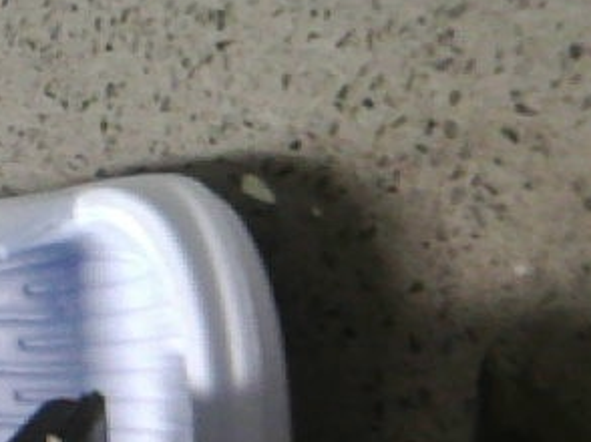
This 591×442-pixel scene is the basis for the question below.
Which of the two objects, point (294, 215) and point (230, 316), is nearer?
point (230, 316)

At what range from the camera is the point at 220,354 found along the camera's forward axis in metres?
0.120

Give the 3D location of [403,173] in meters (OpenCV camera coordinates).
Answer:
(0.016, -0.007, 0.143)

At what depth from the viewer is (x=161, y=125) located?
0.558 ft

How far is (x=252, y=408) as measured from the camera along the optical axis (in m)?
0.121

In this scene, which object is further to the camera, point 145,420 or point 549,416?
point 145,420

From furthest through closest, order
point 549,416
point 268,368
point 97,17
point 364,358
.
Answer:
point 97,17 > point 364,358 > point 268,368 > point 549,416

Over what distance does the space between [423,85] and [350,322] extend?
0.119 feet

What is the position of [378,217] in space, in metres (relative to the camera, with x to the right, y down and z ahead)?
(0.012, 0.000, 0.145)

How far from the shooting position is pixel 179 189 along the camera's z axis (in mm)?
132

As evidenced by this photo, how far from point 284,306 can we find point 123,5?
0.065 meters

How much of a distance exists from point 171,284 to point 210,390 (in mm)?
14

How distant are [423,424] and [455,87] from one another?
0.155ft

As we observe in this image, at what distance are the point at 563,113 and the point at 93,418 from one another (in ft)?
0.234

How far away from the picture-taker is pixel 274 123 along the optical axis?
15.7 cm

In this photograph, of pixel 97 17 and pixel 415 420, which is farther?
pixel 97 17

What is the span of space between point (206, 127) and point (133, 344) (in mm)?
46

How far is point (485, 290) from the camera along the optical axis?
135 millimetres

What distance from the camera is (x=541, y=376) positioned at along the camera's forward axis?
0.130 m

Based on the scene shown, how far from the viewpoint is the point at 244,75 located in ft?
0.528

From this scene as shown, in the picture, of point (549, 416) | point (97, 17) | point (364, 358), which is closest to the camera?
point (549, 416)

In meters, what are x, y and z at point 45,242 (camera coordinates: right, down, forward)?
(-0.036, 0.003, 0.141)

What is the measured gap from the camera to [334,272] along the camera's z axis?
148 millimetres
